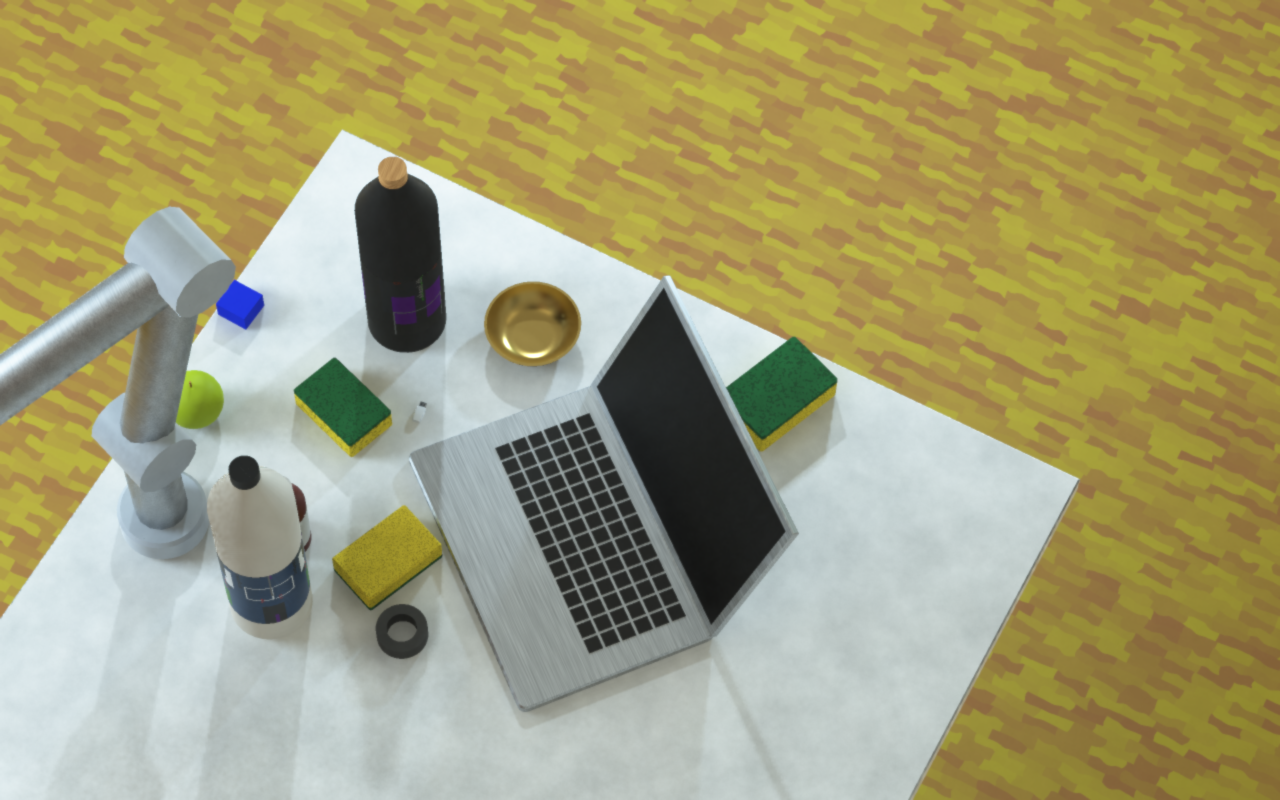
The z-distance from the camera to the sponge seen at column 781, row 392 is 343 centimeters.
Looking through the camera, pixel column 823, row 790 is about 325 centimeters away.
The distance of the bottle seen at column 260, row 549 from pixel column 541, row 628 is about 35 centimeters.
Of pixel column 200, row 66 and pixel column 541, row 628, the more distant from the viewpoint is pixel column 200, row 66.
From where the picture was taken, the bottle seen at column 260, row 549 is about 313 centimeters away.
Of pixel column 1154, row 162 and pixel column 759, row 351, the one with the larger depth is pixel column 1154, row 162.
